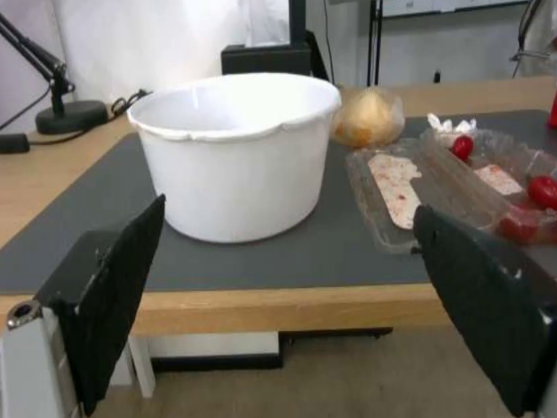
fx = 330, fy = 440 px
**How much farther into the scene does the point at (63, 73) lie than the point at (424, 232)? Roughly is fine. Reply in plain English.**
Close to 561 mm.

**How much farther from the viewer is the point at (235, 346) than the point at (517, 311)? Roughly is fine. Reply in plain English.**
About 1147 mm further away.

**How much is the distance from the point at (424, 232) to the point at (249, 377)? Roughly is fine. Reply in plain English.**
I get 1194 mm.

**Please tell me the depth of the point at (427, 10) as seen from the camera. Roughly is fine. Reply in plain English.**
I'd estimate 3041 mm.

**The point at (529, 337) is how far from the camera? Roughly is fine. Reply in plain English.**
Estimated at 77 mm.

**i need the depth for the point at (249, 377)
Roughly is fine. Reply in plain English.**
It's about 1204 mm away.

